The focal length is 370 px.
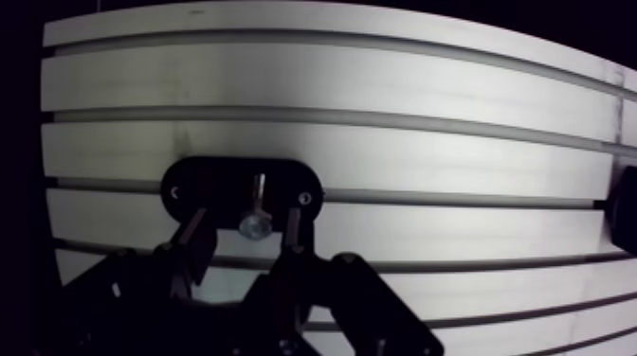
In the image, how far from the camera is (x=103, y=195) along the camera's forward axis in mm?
228

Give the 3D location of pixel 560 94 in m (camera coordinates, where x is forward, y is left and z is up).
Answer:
(0.221, -0.185, 0.071)

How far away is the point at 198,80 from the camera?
21.4 centimetres

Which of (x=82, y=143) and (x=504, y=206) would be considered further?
(x=504, y=206)

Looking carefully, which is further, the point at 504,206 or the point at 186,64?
the point at 504,206

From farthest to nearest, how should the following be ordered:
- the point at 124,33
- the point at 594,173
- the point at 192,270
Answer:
1. the point at 594,173
2. the point at 124,33
3. the point at 192,270

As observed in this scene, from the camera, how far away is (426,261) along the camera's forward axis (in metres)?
0.250

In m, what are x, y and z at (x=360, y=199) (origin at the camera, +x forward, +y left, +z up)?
(0.239, -0.030, -0.008)

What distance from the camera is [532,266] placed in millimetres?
254

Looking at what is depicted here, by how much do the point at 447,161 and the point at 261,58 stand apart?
13.8 cm

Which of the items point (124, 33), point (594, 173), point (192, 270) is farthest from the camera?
point (594, 173)

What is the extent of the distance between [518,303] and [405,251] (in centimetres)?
12.0

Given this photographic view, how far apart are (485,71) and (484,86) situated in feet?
0.035

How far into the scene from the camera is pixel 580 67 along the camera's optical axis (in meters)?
0.216

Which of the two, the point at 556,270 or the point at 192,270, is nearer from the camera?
the point at 192,270

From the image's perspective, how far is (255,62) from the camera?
0.214 meters

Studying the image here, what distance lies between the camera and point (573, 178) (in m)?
0.235

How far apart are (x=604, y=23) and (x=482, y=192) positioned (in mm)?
193

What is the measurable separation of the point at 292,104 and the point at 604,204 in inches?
10.96

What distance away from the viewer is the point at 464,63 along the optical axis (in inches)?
8.50

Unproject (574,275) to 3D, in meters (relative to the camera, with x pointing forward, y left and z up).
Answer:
(0.255, -0.231, -0.077)

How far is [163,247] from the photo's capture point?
5.11 inches

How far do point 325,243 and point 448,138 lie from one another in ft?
0.352
